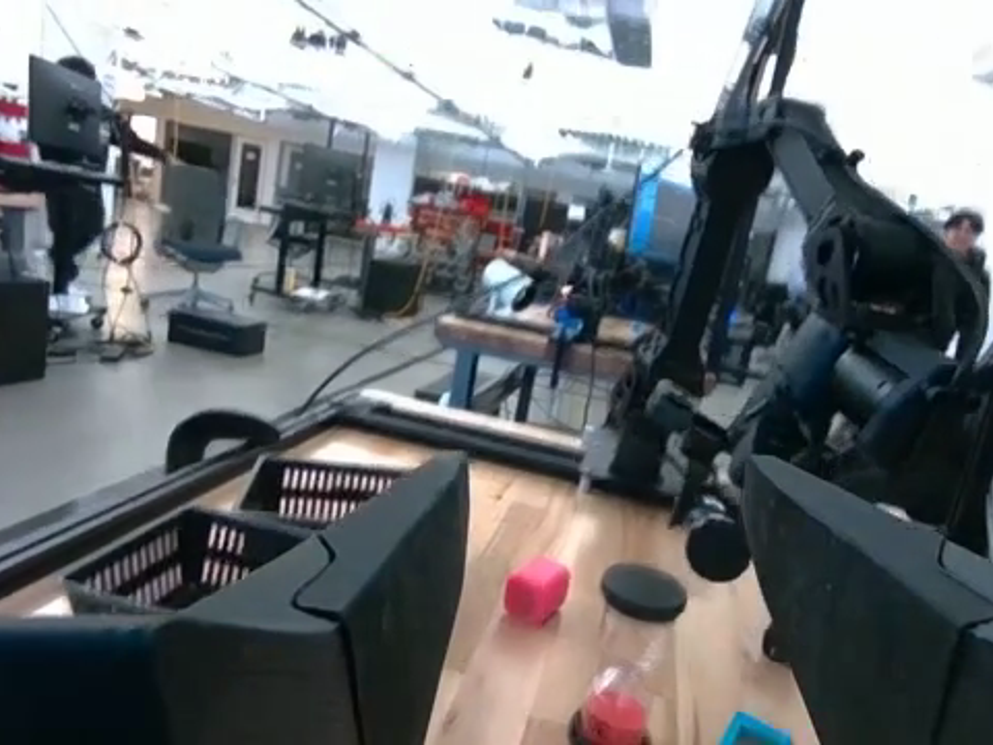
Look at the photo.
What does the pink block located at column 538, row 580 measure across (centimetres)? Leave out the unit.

4.3

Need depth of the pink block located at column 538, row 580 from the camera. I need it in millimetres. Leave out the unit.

475

